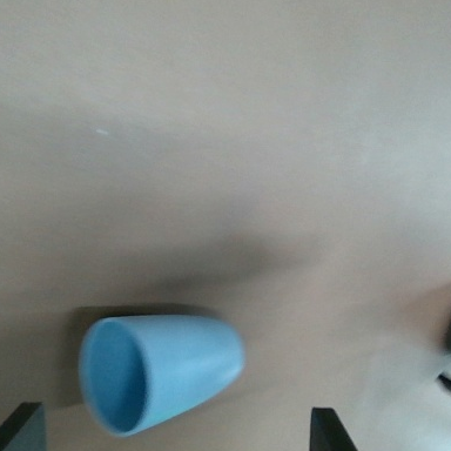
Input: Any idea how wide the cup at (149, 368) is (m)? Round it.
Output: 0.07 metres.
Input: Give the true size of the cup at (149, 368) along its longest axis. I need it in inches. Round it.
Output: 5 inches.
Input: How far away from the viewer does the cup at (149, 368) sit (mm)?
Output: 272 millimetres.
